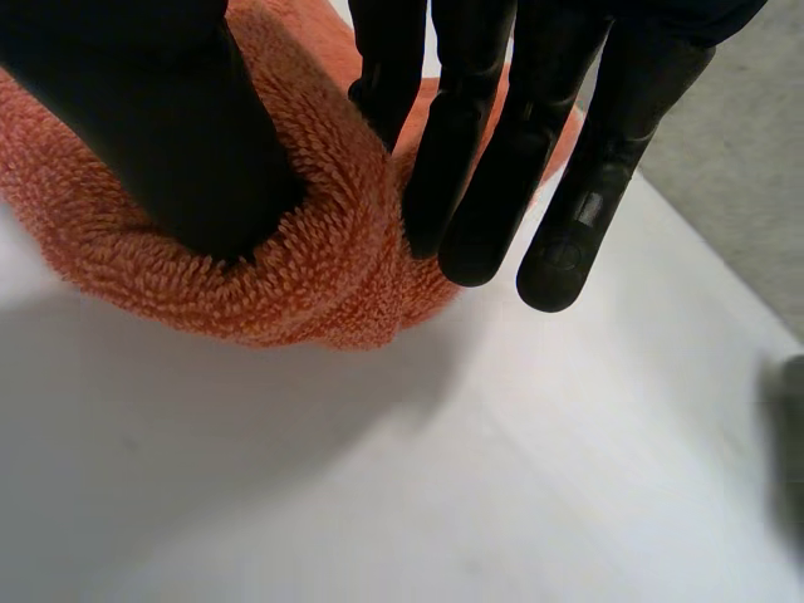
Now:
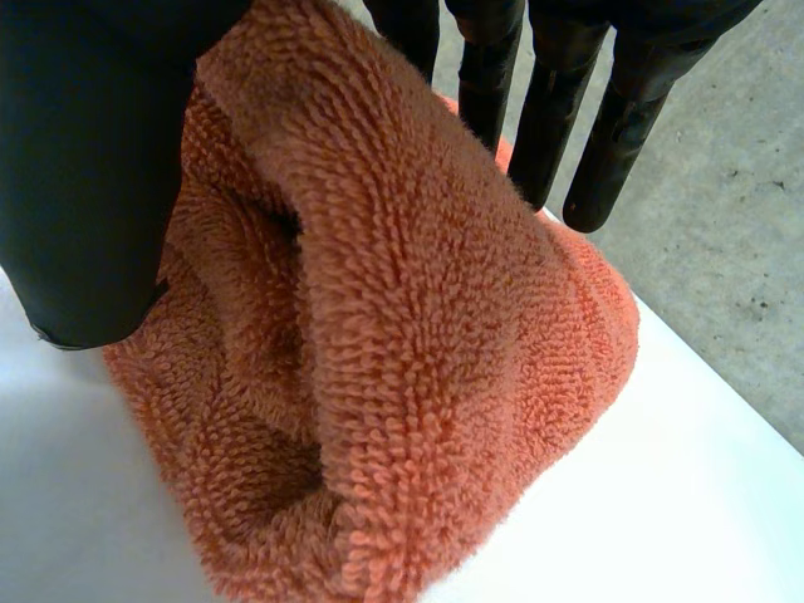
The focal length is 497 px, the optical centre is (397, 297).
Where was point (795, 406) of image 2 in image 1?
[688, 184]
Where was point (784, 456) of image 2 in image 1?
[667, 218]
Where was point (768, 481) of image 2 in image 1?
[639, 223]
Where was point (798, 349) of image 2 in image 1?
[695, 136]
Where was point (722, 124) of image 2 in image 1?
out of view
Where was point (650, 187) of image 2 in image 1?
out of view
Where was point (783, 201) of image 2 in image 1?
out of view
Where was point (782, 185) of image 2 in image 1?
out of view
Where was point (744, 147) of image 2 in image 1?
out of view
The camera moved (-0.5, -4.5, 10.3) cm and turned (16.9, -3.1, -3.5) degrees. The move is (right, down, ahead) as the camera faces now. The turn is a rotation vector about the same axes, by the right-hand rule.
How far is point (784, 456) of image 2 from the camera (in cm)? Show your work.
Match in image 1: (667, 218)
Lens distortion: small
Corrected for the turn = (667, 218) rotated by (-16.9, 3.1, 3.5) degrees = (703, 384)
Shift in x = 703 - 784 = -81 px
Pixels from centre = 703 - 397 = 306 px
Depth = (focal length * move right - pixels from centre * move ahead) / shift = (497 * (-0.5) - 306 * 10.3) / (-81) = (-248.5 - 3151.8) / (-81) = -3400.3 / (-81) = 42.0 cm
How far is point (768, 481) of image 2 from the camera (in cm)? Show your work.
Match in image 1: (639, 223)
Lens distortion: small
Corrected for the turn = (639, 223) rotated by (-16.9, 3.1, 3.5) degrees = (674, 387)
Shift in x = 674 - 768 = -94 px
Pixels from centre = 674 - 397 = 277 px
Depth = (focal length * move right - pixels from centre * move ahead) / shift = (497 * (-0.5) - 277 * 10.3) / (-94) = (-248.5 - 2853.1) / (-94) = -3101.6 / (-94) = 33.0 cm
